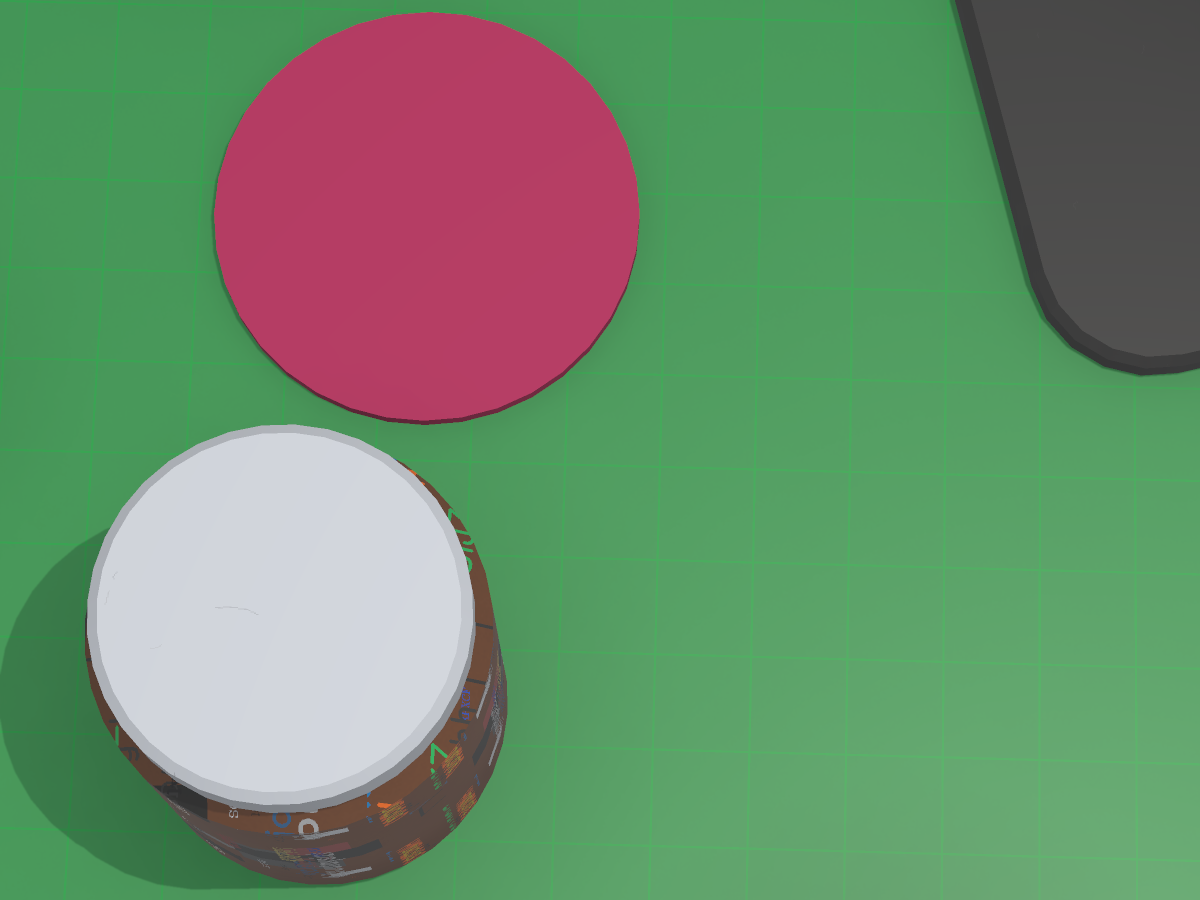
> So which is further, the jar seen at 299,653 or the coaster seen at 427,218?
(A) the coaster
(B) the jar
A
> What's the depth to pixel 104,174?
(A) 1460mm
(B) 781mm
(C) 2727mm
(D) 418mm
B
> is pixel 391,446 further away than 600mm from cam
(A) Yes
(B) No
A
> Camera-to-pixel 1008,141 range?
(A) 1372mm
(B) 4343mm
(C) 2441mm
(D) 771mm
D
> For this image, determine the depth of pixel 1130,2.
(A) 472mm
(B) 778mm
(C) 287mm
B
